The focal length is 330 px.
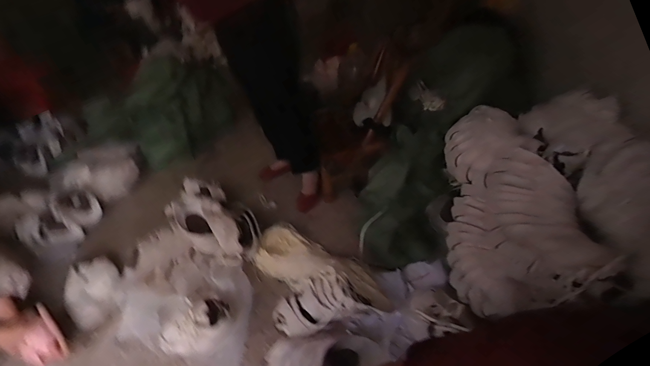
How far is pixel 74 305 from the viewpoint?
3.671ft

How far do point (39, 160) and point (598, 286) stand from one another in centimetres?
245.6

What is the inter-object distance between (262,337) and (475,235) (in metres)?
0.70

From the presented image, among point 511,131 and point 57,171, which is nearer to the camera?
point 511,131

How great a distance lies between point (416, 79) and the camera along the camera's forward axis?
1.22 m

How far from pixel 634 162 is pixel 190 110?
5.682ft

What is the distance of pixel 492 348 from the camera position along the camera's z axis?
2.481 feet

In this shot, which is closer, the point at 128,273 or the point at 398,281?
the point at 398,281

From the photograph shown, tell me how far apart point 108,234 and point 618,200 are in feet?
5.45

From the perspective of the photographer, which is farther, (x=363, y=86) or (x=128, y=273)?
(x=363, y=86)

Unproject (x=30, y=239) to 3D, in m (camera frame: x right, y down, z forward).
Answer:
(-1.173, 0.225, 1.307)

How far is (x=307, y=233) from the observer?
4.330ft

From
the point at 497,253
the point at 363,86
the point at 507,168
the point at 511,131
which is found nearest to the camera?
the point at 497,253

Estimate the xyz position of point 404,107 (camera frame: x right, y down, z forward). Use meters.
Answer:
(0.281, -0.269, 1.163)

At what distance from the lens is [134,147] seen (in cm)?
163.4

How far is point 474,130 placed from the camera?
96.0cm

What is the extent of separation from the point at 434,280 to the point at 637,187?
54.1 cm

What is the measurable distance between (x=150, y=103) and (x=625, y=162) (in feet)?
6.35

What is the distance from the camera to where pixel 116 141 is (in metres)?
1.64

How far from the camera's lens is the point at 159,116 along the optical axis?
67.62 inches

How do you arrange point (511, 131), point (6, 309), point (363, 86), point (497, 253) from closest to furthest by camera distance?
point (497, 253) → point (511, 131) → point (6, 309) → point (363, 86)

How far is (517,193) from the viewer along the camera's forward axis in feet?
2.58

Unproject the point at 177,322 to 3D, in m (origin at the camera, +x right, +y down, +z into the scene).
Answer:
(-0.452, 0.429, 1.006)
